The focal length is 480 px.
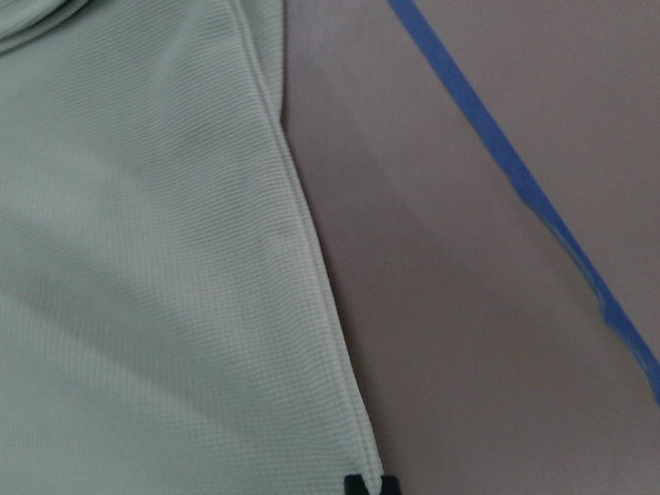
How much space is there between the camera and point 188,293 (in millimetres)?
215

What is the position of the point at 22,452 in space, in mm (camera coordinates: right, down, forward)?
(-148, 99, 228)

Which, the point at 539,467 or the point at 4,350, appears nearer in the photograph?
the point at 539,467

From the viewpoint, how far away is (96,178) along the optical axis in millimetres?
229

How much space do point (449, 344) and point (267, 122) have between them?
0.422 feet

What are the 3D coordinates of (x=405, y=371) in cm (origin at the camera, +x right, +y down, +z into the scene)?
(3.3, 5.6, 21.1)

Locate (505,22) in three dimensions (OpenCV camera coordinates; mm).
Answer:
(78, -100, 213)

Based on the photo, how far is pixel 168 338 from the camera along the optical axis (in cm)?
21.7

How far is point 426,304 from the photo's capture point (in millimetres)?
211

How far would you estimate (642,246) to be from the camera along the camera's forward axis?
0.203m

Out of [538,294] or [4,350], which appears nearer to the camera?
[538,294]

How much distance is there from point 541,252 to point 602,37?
0.321ft

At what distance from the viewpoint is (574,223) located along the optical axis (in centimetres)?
20.6

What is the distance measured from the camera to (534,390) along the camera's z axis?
0.205 m

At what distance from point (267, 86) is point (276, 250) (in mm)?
77

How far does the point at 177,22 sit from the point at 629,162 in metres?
0.214

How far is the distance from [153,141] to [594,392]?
0.227 metres

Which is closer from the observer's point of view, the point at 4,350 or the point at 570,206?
the point at 570,206

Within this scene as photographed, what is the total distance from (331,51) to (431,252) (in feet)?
0.339

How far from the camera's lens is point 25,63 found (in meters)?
0.236

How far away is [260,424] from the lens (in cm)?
20.1
